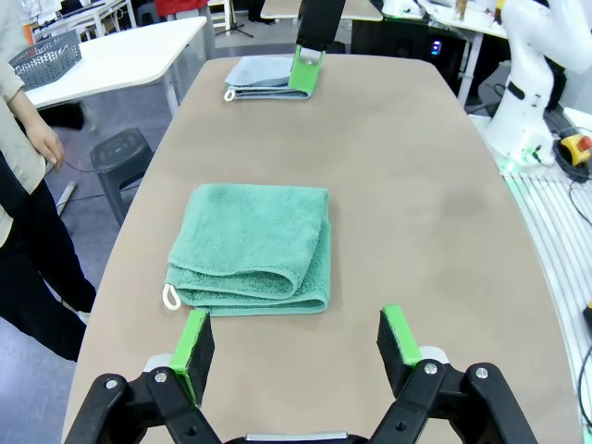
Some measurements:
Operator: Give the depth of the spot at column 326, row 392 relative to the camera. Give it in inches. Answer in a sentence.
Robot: In this image, the depth of the spot at column 326, row 392 is roughly 12.0 in.
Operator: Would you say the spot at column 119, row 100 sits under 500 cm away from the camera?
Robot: Yes.
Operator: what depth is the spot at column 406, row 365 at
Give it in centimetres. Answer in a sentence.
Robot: Seen from the camera, the spot at column 406, row 365 lies at a depth of 10.2 cm.
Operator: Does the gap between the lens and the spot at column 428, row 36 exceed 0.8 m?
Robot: Yes.
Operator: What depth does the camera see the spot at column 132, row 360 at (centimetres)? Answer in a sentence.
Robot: The distance between the lens and the spot at column 132, row 360 is 32.3 cm.
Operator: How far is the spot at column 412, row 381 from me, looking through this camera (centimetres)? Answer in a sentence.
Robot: The spot at column 412, row 381 lies at roughly 9.0 cm from the camera.
